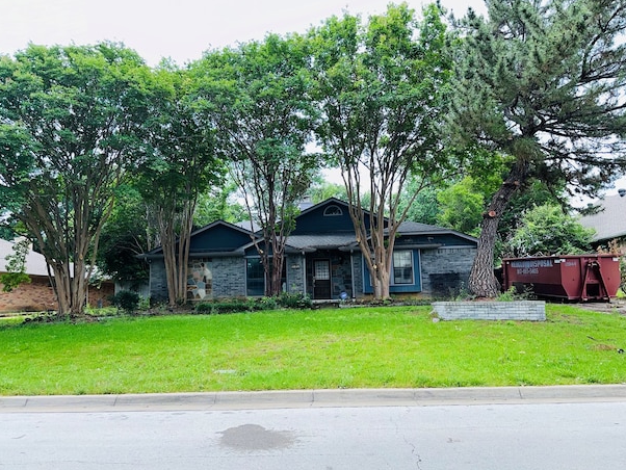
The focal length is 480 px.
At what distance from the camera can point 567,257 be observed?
1683 centimetres

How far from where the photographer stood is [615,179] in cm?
1409

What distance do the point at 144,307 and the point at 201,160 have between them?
7.48m

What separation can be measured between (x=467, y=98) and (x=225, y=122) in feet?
30.5

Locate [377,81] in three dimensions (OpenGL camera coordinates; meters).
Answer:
(2.15, 5.09, -16.11)

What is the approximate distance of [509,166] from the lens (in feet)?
62.7

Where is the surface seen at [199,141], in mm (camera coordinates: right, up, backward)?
(-4351, 3554, -18522)

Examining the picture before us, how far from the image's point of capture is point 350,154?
18.9 m

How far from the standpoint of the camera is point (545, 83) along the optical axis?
1155 centimetres

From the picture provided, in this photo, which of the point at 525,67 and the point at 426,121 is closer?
the point at 525,67

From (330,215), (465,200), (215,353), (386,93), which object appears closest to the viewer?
(215,353)

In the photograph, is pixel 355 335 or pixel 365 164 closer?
pixel 355 335

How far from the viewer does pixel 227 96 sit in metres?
16.7

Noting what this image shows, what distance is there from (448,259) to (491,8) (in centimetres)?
1170

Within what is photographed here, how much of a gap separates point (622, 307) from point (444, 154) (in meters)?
8.05

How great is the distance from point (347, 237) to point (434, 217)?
1981cm

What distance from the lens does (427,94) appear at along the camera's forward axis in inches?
655

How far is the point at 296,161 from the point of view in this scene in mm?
19791

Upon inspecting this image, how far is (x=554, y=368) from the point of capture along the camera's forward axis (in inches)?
293

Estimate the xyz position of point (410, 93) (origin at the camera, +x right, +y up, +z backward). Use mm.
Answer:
(3178, 4640, -15884)

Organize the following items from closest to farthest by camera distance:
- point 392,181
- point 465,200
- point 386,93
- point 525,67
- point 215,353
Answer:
point 215,353 < point 525,67 < point 386,93 < point 392,181 < point 465,200

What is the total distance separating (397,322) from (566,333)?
3.88 meters

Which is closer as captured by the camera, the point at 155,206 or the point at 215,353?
the point at 215,353
